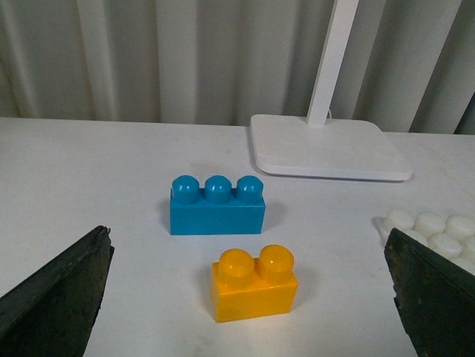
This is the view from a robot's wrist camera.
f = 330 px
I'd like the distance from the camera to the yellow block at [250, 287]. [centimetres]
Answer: 25.0 cm.
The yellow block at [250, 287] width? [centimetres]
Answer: 6.7 cm.
